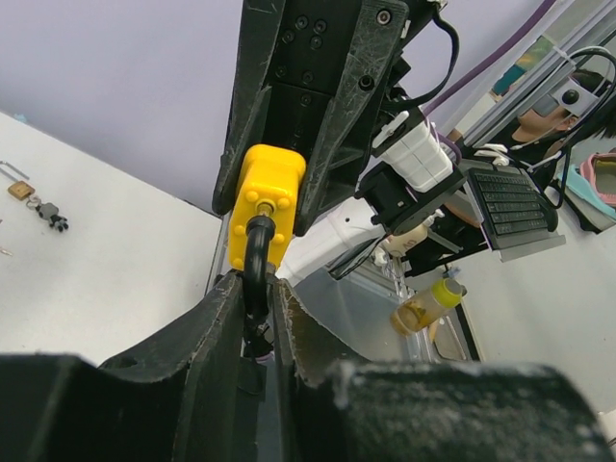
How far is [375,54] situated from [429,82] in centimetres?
64.5

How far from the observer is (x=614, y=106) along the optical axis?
2.097 feet

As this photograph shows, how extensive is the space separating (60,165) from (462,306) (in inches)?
105.13

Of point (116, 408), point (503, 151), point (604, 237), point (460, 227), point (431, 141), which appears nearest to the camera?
point (116, 408)

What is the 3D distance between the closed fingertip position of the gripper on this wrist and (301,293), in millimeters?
754

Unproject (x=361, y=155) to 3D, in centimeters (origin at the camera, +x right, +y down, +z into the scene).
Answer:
(2.9, -4.2, 23.5)

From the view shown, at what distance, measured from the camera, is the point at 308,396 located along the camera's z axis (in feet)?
0.125

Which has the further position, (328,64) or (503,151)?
(503,151)

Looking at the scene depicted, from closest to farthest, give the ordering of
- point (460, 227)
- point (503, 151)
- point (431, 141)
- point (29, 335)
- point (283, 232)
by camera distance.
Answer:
point (283, 232), point (431, 141), point (29, 335), point (503, 151), point (460, 227)

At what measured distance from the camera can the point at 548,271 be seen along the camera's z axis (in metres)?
2.462

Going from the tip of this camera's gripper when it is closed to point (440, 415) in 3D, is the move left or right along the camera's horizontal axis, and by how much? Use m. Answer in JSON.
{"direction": "right", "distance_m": 0.028}

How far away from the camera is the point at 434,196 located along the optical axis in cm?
56.0

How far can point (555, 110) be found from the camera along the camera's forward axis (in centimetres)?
72.5

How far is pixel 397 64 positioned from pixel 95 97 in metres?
0.653

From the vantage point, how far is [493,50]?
76.7 centimetres

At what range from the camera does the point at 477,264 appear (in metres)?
2.884

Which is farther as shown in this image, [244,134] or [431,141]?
[431,141]

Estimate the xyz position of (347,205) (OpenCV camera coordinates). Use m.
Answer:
(0.055, -0.036, 0.604)

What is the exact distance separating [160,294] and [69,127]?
402 mm

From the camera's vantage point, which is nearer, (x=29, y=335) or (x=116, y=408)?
(x=116, y=408)

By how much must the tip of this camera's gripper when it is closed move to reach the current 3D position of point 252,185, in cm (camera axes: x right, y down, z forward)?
(-0.4, -3.7, 1.6)

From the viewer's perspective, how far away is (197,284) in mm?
740

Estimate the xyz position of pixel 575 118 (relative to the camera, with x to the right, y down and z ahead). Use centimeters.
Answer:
(44.7, -18.9, 74.0)

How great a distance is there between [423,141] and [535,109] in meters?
0.379

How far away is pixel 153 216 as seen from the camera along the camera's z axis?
0.778 m

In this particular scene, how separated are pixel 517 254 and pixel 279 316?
2.450 ft

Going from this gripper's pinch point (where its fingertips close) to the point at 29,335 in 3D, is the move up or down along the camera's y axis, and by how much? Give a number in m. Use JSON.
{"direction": "down", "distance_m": 0.120}
